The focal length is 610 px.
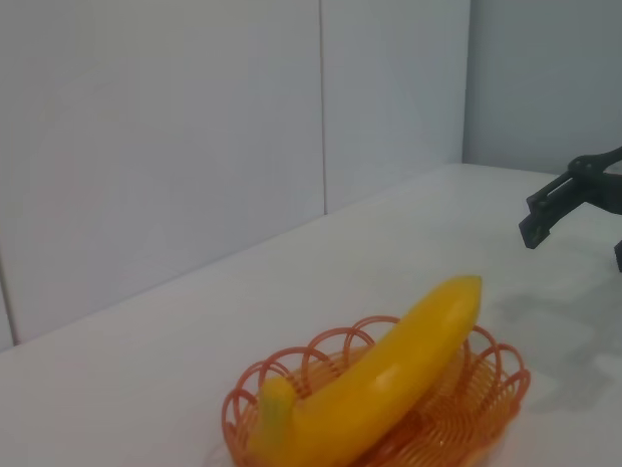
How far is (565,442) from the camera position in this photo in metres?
0.349

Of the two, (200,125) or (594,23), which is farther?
(594,23)

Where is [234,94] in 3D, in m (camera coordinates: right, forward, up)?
(-0.072, 0.578, 0.131)

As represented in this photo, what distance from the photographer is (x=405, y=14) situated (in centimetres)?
77.2

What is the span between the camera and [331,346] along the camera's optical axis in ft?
1.491

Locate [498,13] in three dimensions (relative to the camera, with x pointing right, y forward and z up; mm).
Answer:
(272, 902, 320)

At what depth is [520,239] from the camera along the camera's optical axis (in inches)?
25.52

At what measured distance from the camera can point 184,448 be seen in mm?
355

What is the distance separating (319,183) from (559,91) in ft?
1.332

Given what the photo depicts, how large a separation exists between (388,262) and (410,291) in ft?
0.223

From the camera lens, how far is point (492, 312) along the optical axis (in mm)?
497

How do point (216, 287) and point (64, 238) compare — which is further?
point (216, 287)

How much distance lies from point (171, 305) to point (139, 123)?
0.515 feet

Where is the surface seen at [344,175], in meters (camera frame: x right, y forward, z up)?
(0.041, 0.749, 0.072)

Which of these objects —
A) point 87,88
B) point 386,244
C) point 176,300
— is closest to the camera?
point 87,88

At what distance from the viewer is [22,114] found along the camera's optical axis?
0.432 metres

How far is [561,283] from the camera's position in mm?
544

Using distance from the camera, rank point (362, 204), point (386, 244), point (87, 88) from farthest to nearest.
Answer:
point (362, 204) → point (386, 244) → point (87, 88)

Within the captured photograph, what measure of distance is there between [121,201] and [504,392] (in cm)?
33.2

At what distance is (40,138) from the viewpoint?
17.56 inches

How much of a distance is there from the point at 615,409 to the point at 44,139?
42.4cm

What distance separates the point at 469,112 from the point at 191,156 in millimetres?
565

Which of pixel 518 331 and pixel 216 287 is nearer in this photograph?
pixel 518 331
